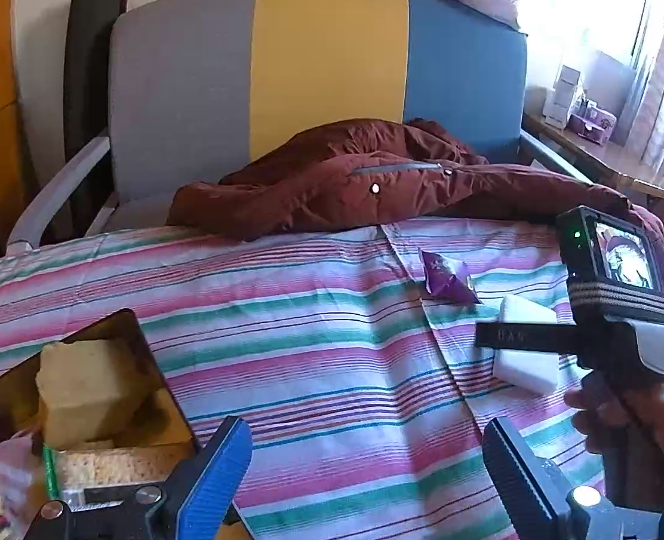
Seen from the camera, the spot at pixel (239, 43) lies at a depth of 741 mm.
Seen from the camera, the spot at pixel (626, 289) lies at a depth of 160 mm.
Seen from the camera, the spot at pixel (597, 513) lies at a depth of 50 mm.
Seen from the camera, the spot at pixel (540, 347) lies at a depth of 196 mm.
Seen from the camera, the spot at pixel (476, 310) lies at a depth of 332 mm.
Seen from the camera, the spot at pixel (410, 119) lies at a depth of 876 mm.
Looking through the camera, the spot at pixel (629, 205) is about 402 mm away.
